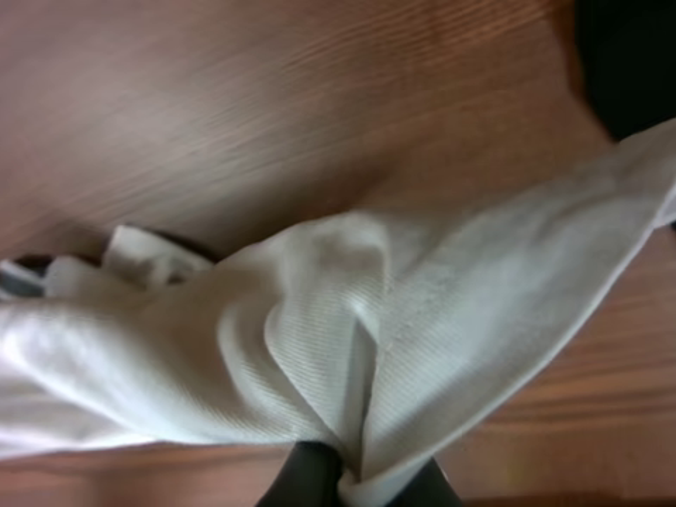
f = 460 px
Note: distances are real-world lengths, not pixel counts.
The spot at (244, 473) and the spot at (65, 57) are 38.3 centimetres apart.
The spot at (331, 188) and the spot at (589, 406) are 23.3 centimetres apart.
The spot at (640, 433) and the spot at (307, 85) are 32.3 centimetres apart.
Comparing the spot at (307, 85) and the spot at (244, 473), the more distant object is the spot at (244, 473).
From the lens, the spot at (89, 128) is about 34.9 centimetres away.
